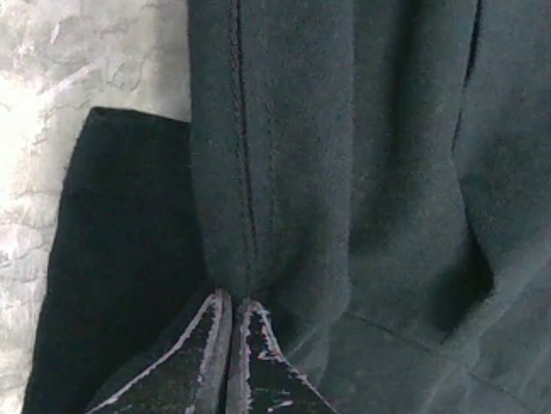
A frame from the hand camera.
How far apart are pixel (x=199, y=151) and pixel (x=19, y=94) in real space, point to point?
The distance of pixel (x=199, y=151) from pixel (x=19, y=94) is about 4.0 cm.
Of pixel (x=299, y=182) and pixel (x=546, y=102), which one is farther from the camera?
In terms of distance to the camera, between pixel (x=546, y=102) and pixel (x=299, y=182) the larger belongs to pixel (x=546, y=102).
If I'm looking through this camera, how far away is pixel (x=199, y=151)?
The distance between the lens and pixel (x=199, y=151) is 14.9 cm.
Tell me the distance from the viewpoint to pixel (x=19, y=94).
By my estimate, pixel (x=19, y=94) is 14.1 cm from the camera.
